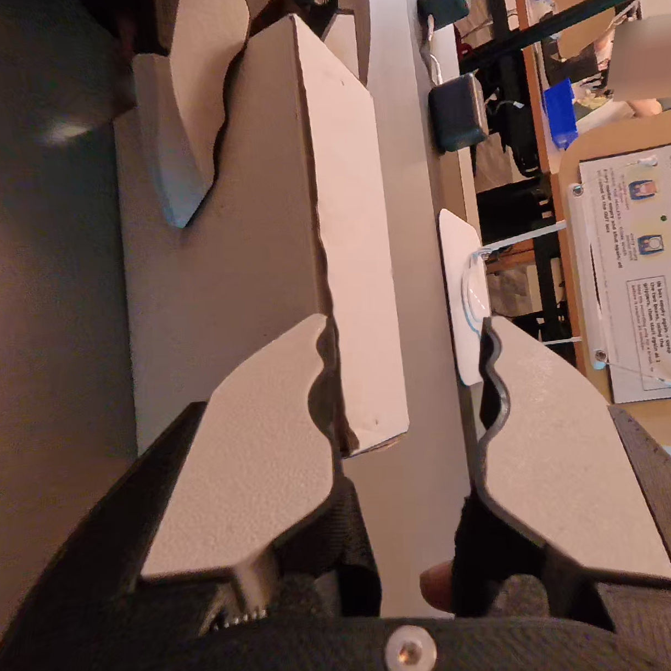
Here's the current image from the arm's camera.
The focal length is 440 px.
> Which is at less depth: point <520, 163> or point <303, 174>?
Point <303, 174>.
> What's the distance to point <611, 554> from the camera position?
5.7 centimetres.
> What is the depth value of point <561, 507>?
6.5 centimetres.
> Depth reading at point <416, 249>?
47.3 centimetres.
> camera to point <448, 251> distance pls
54.1 centimetres.
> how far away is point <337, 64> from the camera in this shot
17.8 centimetres.
